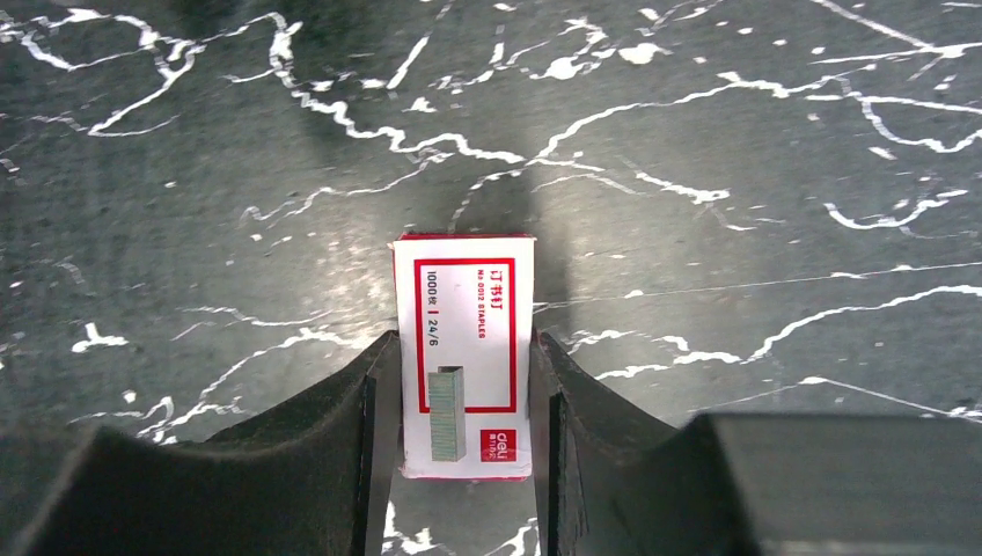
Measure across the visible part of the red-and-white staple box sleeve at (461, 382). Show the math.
Real size ~ 6.8 cm
Opposite edges: (460, 477), (463, 236)
Size in the image = sqrt((463 - 460)**2 + (477 - 236)**2) = 241 px
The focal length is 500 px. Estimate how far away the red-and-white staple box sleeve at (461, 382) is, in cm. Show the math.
Distance = focal length * real size / size in the image = 500 * 6.8 / 241 = 14.1 cm
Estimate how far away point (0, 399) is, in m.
0.16
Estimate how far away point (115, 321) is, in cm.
15.3
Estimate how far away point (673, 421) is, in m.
0.16
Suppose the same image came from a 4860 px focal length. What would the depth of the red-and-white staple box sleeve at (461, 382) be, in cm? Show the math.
Distance = focal length * real size / size in the image = 4860 * 6.8 / 241 = 137.1 cm
